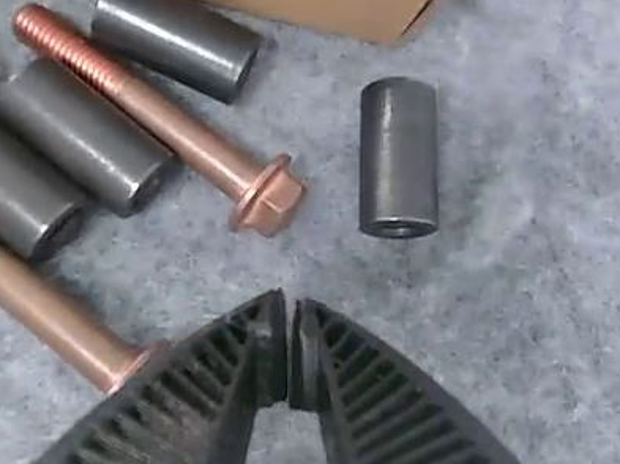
1. Determine the physical width of the lone sleeve. Report lengths in m. Leave out the unit.
0.018
2. How long do you think the lone sleeve is, in m? Leave out the unit.
0.037
